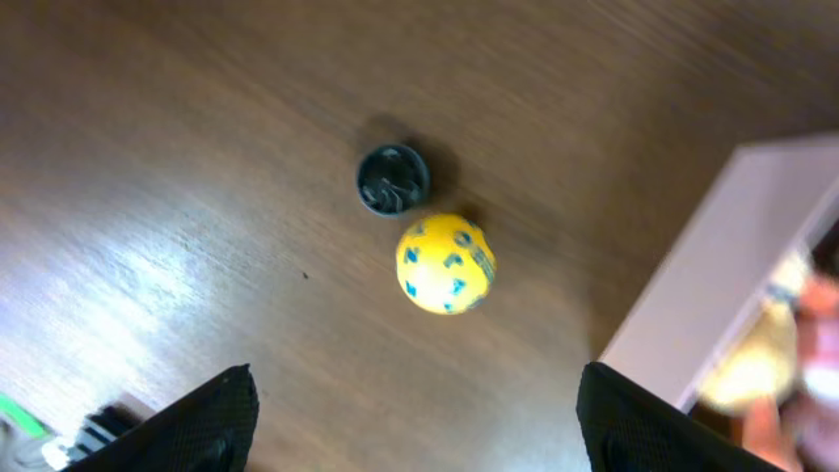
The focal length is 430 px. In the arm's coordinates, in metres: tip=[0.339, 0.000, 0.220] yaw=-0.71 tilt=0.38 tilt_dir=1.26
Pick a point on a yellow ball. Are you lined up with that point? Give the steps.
Yellow ball: at (443, 255)
Spot straight below the gripper: (461, 262)
Gap right in the image ≈ -0.011 m
Gap up in the image ≈ 0.004 m
Image right, in the arm's axes = (cos(yaw), sin(yaw)) = (cos(-0.71), sin(-0.71)) = (0.758, -0.652)
Image up, in the arm's axes = (-sin(yaw), cos(yaw)) = (0.652, 0.758)
Move = gap right · image right + gap up · image up = -0.011 · (0.758, -0.652) + 0.004 · (0.652, 0.758) = (-0.006, 0.010) m
Goal = tip + move = (0.339, 0.000) + (-0.006, 0.010) = (0.333, 0.010) m
Length of the move = √((-0.006)² + 0.010²) = 0.012 m
Lined up (within 0.02 m)? 0.012 < 0.02, so yes
